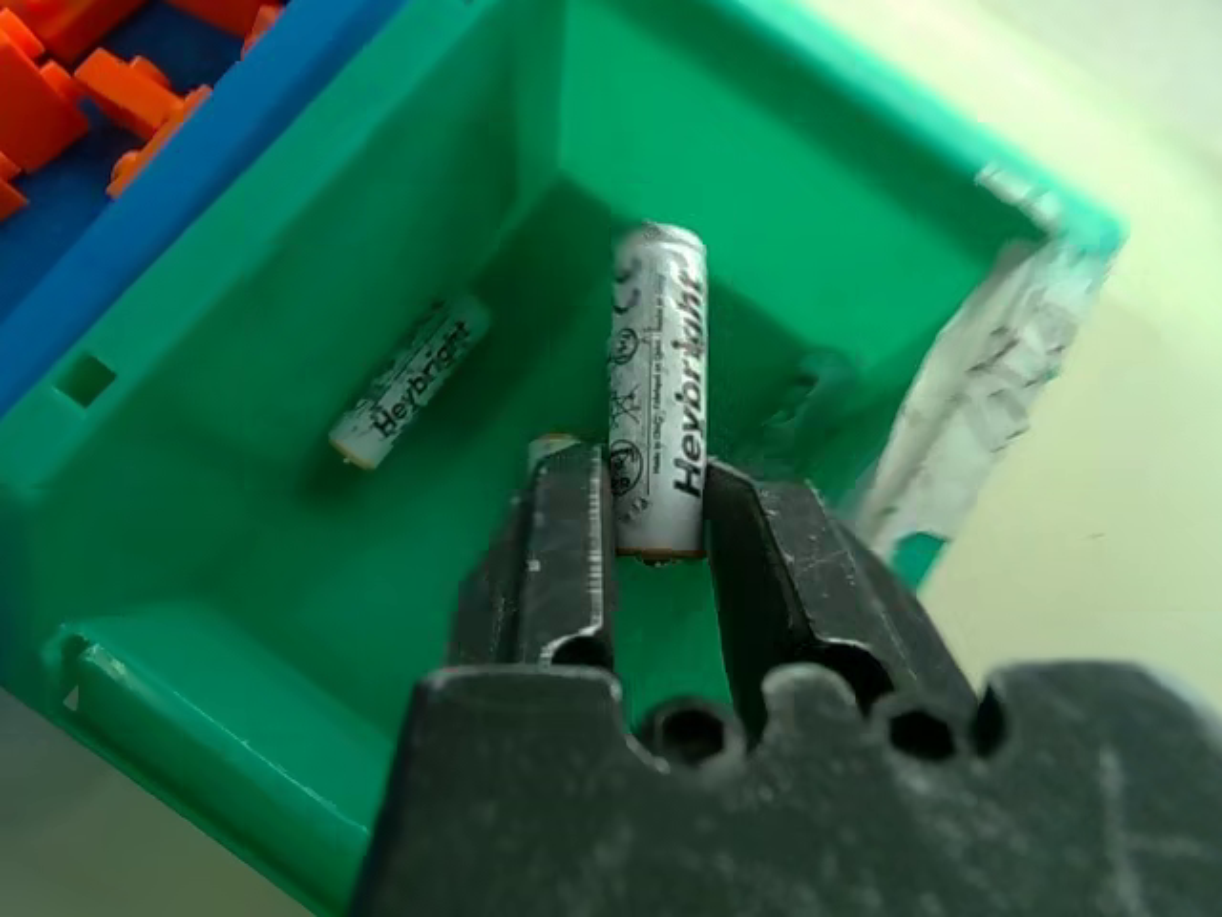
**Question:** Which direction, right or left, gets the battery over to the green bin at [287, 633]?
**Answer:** Left

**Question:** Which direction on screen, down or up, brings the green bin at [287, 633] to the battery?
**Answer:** Up

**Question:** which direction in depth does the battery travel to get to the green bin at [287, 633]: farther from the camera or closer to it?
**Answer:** Farther

